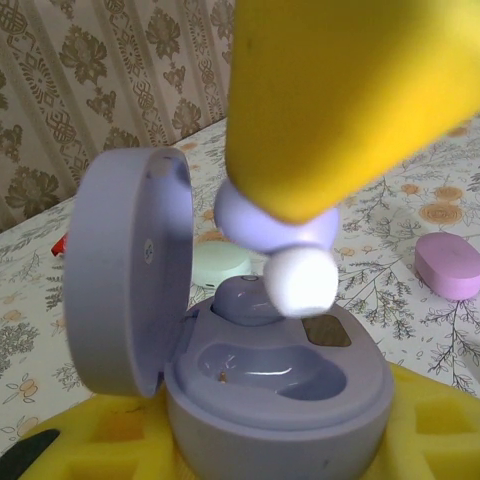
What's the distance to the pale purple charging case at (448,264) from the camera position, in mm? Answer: 280 mm
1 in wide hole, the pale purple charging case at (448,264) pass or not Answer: no
